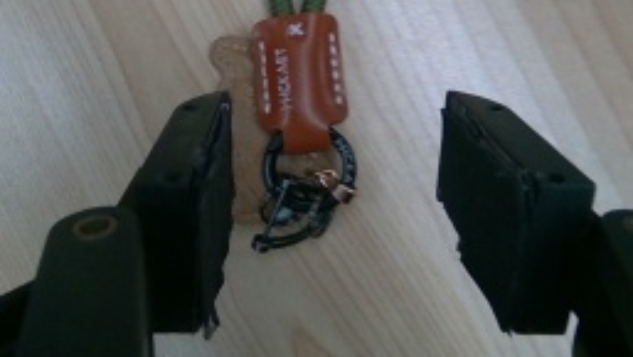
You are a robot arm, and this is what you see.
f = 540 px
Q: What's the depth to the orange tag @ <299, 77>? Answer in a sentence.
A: The orange tag @ <299, 77> sits about 15.3 centimetres away.
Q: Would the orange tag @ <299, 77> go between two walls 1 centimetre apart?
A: no
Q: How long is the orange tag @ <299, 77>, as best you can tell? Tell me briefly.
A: Roughly 4.0 centimetres at its longest.
